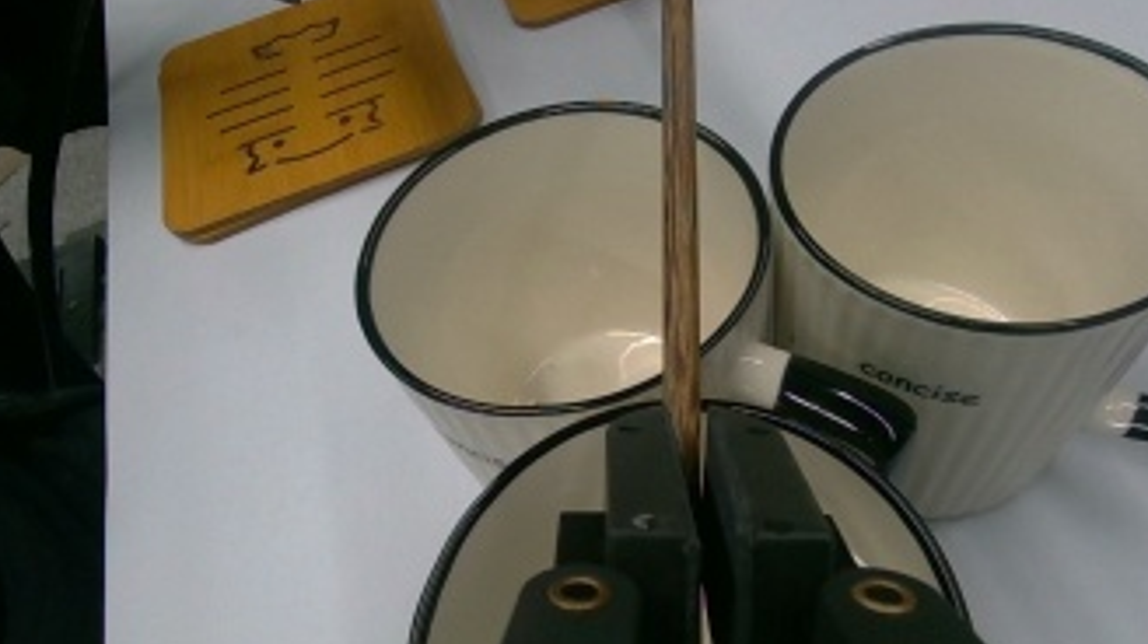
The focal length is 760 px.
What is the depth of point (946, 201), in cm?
20.7
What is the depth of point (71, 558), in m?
0.33
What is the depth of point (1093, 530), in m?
0.21
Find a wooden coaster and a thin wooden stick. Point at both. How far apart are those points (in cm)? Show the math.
Wooden coaster: pixel (316, 92), depth ≈ 34.8 cm
Thin wooden stick: pixel (680, 201), depth ≈ 11.7 cm
Gap across the image ≈ 18.6 cm
Depth gap = 34.8 - 11.7 = 23.1 cm
Straight-line distance = √(gap across the image² + depth gap²) = √(18.6² + 23.1²) = 29.7 cm
